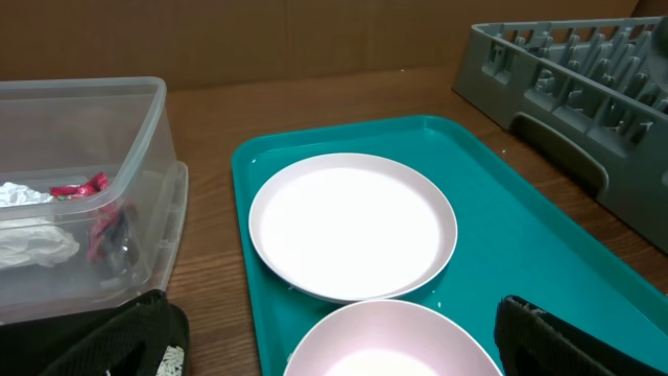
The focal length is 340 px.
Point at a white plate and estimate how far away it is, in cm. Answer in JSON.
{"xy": [353, 224], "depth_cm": 32.1}
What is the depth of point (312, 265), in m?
0.282
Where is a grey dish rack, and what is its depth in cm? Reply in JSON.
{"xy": [553, 77], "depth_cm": 41.5}
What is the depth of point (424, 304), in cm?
26.2
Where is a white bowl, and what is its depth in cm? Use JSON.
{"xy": [381, 337], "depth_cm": 21.4}
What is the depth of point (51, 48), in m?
0.474
